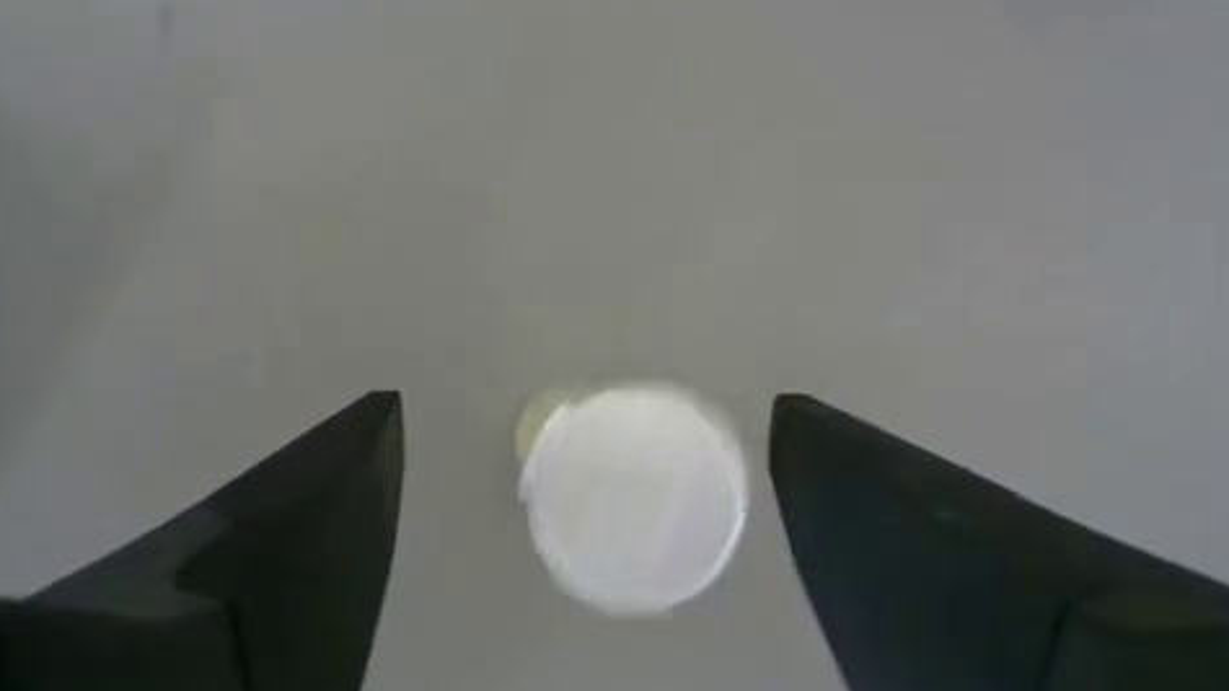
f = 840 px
For a two-finger grasp, how wide is the white cap, in centimetres? A rough figure will do. Write numbers in words.
Answer: Three centimetres
Work out how far the white cap is from the camera's viewpoint. (Unit: centimetres) A rough figure will do. Write numbers in words.
Answer: Ten centimetres
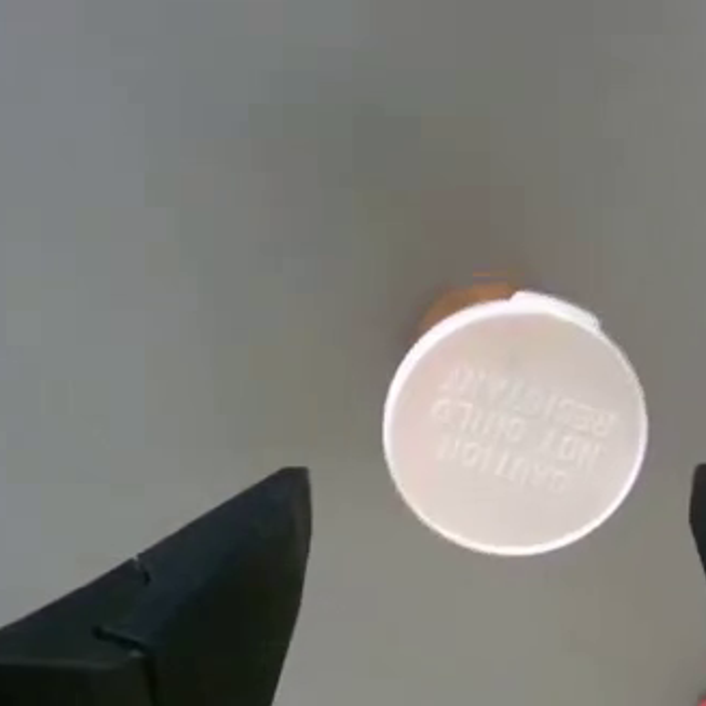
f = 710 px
For a two-finger grasp, how wide is the orange medicine bottle, in centimetres? A rough figure will do. Write numbers in words.
Answer: Five centimetres
Work out how far the orange medicine bottle is from the camera's viewpoint. (Unit: centimetres) A rough figure will do. Write numbers in words.
Answer: Twelve centimetres
